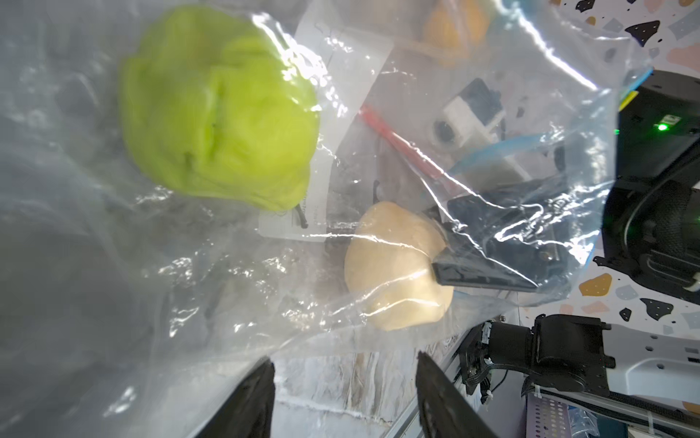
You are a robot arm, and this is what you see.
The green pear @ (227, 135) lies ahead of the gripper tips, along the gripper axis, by 1.8 centimeters.
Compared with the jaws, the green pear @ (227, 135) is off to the left.
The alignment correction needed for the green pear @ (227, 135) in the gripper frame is 3.7 centimeters to the left and 7.7 centimeters up.
